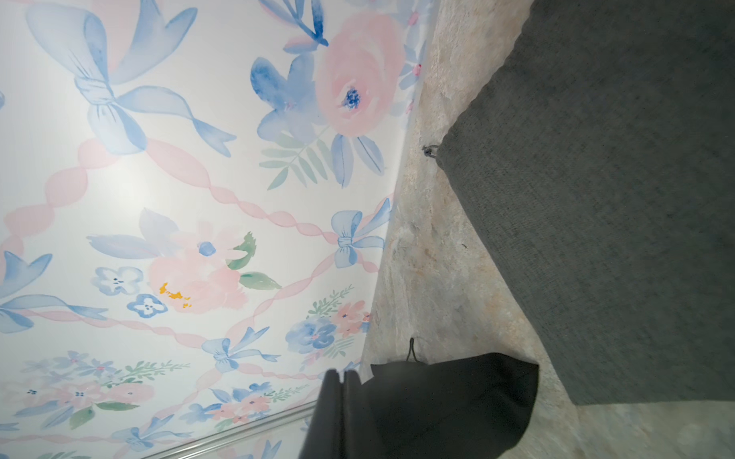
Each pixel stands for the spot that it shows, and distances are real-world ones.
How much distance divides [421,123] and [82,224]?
47.8 centimetres

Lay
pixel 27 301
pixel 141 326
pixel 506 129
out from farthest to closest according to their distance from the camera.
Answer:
pixel 141 326 > pixel 27 301 > pixel 506 129

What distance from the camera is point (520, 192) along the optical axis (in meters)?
0.231

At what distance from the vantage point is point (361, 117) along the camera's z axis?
14.53 inches

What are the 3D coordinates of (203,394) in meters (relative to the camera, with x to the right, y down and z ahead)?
(-0.425, 0.399, 0.661)

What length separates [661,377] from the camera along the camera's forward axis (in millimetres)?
175

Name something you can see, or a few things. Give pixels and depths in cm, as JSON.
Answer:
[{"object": "flat grey pouch", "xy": [622, 198], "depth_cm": 17.3}]

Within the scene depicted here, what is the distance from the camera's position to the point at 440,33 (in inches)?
13.35

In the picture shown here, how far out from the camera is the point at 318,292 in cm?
55.6

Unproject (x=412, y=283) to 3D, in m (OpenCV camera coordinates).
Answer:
(0.077, 0.089, 0.485)

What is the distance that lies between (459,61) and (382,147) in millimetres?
137

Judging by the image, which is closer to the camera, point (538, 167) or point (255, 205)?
point (538, 167)

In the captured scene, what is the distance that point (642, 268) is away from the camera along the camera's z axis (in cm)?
17.2

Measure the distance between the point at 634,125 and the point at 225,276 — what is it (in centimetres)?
50.6

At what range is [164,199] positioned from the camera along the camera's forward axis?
0.339m

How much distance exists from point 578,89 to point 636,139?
45mm

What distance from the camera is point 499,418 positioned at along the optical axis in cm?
28.4

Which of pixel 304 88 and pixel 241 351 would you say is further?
pixel 241 351
